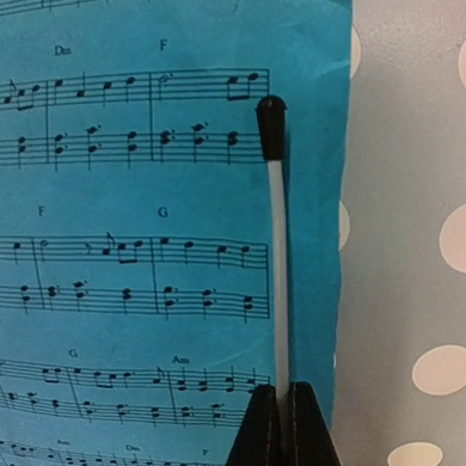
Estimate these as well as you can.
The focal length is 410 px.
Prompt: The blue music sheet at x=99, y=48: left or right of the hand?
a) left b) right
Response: a

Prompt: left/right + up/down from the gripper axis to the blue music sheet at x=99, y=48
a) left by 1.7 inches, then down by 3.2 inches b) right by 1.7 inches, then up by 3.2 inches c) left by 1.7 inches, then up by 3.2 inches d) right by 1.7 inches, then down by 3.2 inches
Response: c

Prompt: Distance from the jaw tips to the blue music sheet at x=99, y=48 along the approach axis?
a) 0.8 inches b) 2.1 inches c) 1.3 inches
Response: c

